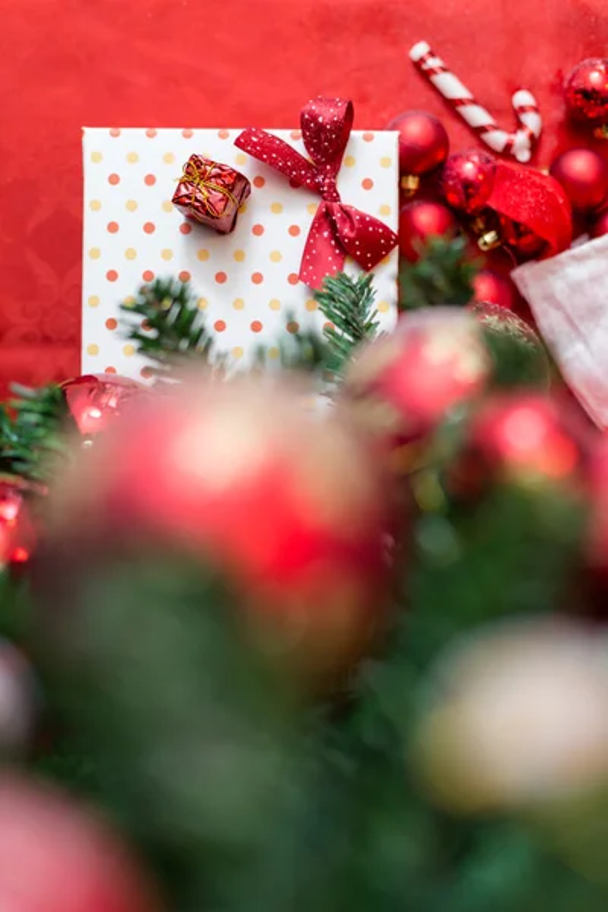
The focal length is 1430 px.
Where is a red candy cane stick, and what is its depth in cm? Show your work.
Location: (476, 110)
Edges: (409, 53), (532, 143)
Size in pixels = sqrt((532 - 409)^2 + (143 - 53)^2) = 152 px
Actual size: about 8.0 cm
Depth = focal length * actual size / size in pixels = 1430 * 8.0 / 152 = 75.3 cm
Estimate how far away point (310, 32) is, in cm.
75.1
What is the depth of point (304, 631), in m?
0.325
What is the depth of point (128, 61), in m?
0.750
